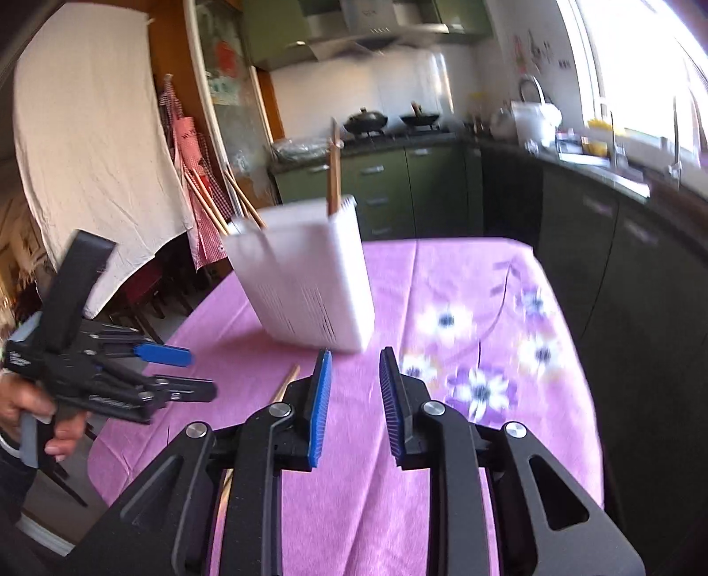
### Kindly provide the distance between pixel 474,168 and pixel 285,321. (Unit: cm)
About 159 centimeters apart.

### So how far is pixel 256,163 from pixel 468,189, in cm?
Close to 138 centimeters.

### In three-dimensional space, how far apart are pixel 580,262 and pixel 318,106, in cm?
It comes to 206 centimeters.

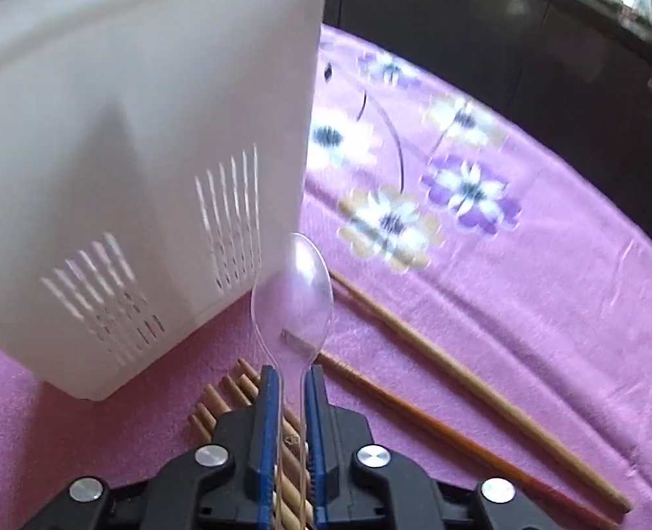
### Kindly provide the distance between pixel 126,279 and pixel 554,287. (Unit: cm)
About 25 centimeters apart.

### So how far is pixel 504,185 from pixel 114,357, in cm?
Close to 28 centimeters.

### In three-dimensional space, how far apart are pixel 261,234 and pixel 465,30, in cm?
It comes to 74 centimeters.

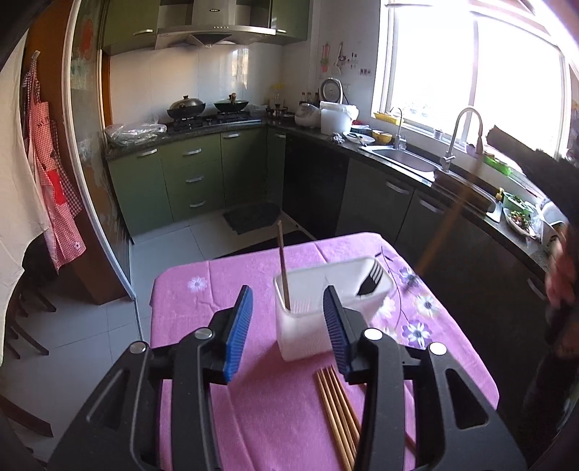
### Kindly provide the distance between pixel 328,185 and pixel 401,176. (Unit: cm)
About 51 centimeters apart.

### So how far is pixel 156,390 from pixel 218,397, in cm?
Close to 27 centimeters.

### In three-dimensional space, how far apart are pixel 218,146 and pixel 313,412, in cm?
It comes to 168 centimeters.

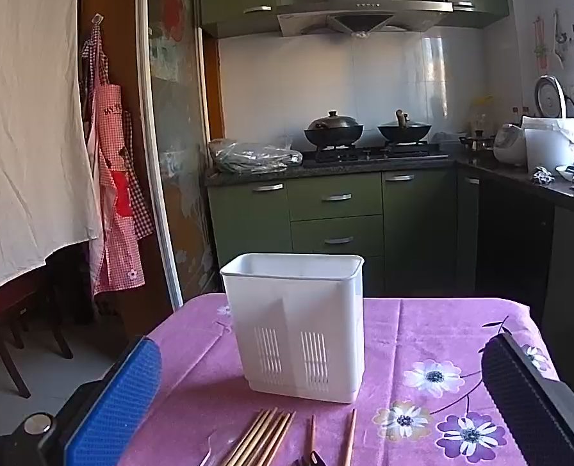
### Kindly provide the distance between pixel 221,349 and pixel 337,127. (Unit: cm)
About 166 centimeters apart.

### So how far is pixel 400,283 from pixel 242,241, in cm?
Close to 87 centimeters.

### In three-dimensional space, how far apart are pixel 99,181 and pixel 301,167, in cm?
It comes to 103 centimeters.

